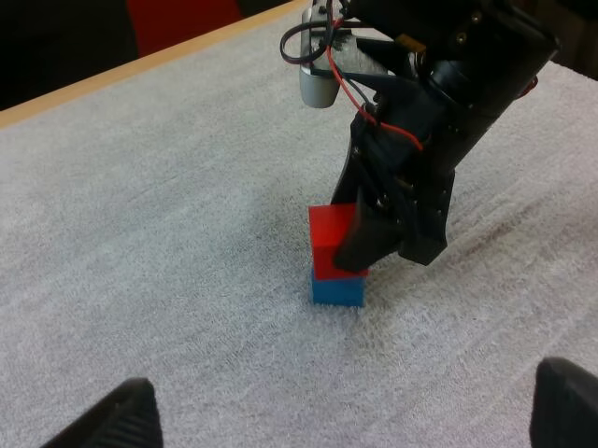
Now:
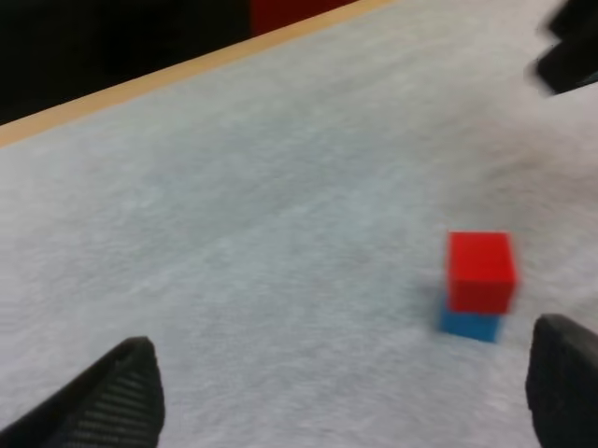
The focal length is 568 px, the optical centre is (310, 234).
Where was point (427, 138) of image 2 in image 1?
[301, 137]
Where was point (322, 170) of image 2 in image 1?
[204, 173]
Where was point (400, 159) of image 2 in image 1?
[276, 157]
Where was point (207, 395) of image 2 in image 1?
[90, 389]
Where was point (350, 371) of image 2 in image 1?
[231, 349]
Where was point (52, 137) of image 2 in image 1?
out of view
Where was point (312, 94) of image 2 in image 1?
[194, 107]
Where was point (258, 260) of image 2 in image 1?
[141, 261]
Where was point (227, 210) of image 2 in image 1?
[110, 218]
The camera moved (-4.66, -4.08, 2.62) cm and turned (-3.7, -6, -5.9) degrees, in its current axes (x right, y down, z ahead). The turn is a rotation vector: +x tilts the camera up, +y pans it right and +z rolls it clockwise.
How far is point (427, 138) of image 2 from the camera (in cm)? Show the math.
Match in image 1: (301, 137)
Lens distortion: small
Corrected for the turn = (301, 137) rotated by (3.7, 6, 5.9) degrees = (373, 101)
Shift in x = 373 - 427 = -54 px
Pixels from centre = 373 - 310 = 63 px
Depth = (focal length · move right - pixels from centre · move ahead) / shift = (568 · (-4.66) - 63 · 2.62) / (-54) = (-2646.88 - 165.06) / (-54) = -2811.94 / (-54) = 52.1 cm
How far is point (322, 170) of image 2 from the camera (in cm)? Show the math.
Match in image 1: (204, 173)
Lens distortion: small
Corrected for the turn = (204, 173) rotated by (3.7, 6, 5.9) degrees = (272, 129)
Shift in x = 272 - 322 = -50 px
Pixels from centre = 272 - 310 = -38 px
Depth = (focal length · move right - pixels from centre · move ahead) / shift = (568 · (-4.66) - (-38) · 2.62) / (-50) = (-2646.88 - (-99.56)) / (-50) = -2547.32 / (-50) = 50.9 cm
